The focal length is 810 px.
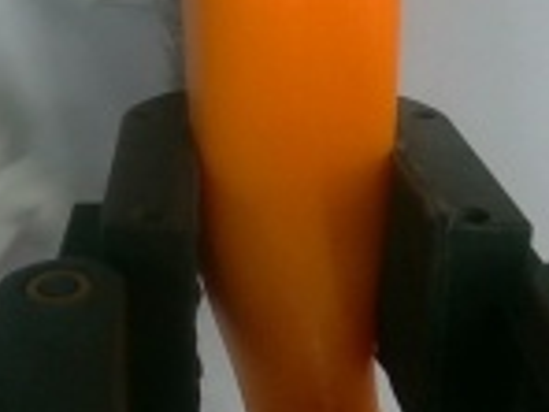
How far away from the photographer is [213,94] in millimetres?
87

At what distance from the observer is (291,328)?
9.4 centimetres

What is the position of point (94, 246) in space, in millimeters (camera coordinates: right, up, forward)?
(-19, -4, 84)

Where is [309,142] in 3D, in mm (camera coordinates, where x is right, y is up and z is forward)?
(4, 7, 87)

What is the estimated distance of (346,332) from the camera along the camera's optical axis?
95 millimetres

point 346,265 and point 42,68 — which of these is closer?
point 346,265

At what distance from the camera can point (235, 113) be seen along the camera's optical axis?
86mm

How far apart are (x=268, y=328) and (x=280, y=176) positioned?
18 millimetres

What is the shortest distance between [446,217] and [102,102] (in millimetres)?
87

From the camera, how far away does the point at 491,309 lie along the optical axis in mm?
80

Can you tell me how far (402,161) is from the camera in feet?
0.294

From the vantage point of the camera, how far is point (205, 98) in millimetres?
88

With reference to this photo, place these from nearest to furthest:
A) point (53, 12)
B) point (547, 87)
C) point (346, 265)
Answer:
1. point (346, 265)
2. point (53, 12)
3. point (547, 87)

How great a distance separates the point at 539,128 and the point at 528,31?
0.020m

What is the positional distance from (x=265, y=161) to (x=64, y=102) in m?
0.071

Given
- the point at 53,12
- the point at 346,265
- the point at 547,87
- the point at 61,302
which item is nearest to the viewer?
the point at 61,302

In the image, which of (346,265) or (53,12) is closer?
(346,265)

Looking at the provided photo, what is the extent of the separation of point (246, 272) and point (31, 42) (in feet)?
0.248

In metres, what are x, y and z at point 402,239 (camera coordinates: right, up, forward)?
(0.013, -0.003, 0.087)

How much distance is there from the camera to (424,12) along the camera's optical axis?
0.164 meters

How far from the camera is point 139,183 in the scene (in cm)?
8.3

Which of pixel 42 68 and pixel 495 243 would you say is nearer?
pixel 495 243
